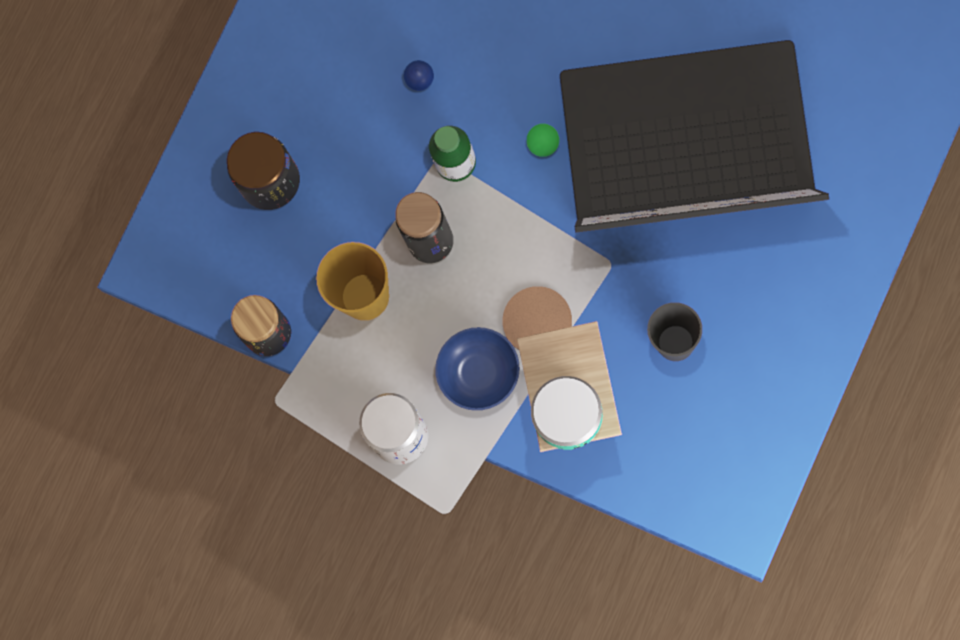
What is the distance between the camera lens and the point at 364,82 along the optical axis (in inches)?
121.18

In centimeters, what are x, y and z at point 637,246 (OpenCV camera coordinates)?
(20.2, -9.4, 299.8)

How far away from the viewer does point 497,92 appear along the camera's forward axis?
305.8cm

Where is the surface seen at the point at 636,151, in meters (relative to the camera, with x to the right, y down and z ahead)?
(0.201, -0.217, 3.010)

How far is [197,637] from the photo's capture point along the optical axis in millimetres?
3664

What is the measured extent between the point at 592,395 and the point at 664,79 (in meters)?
0.480

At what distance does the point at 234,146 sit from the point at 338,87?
0.190 meters

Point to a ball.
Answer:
(542, 140)

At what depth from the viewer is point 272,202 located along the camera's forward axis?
3.015 metres

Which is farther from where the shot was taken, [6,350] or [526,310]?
[6,350]

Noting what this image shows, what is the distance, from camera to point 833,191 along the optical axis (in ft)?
9.805

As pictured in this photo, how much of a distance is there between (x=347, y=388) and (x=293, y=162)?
0.983ft

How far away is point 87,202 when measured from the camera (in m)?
3.830

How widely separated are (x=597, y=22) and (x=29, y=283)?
3.954 ft

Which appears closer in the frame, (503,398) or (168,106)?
(503,398)

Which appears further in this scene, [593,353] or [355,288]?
[355,288]

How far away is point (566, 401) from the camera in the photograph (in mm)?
2787

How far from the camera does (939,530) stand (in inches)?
141.38
